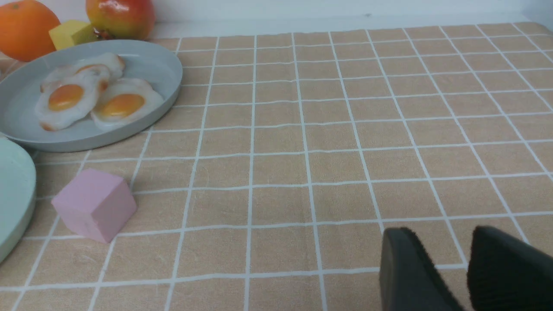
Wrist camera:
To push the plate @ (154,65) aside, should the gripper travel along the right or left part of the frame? left
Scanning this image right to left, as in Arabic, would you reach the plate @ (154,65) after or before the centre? after
